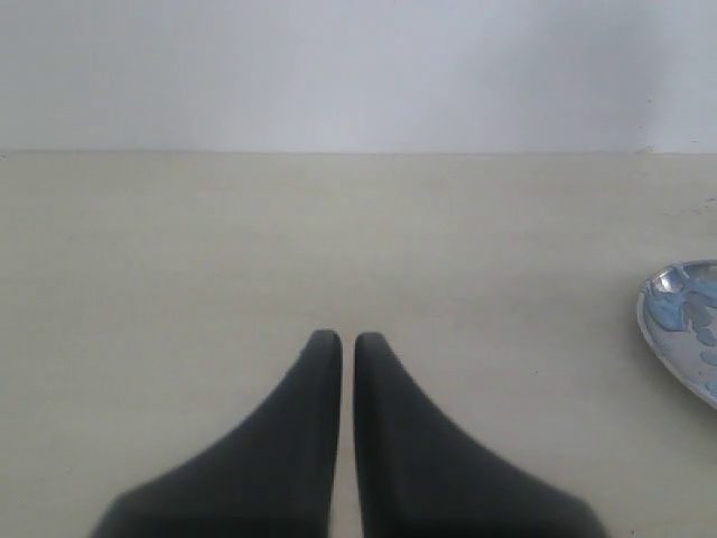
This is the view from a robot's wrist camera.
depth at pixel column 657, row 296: 426 millimeters.
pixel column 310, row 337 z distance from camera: 398 millimeters.
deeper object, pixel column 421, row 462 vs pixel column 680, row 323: Pixel column 680, row 323.
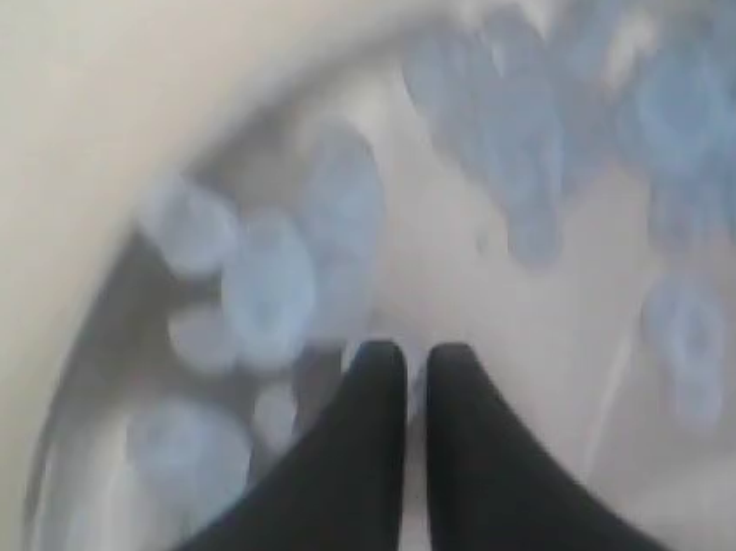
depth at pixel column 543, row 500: 80 millimeters.
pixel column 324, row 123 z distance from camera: 160 millimeters.
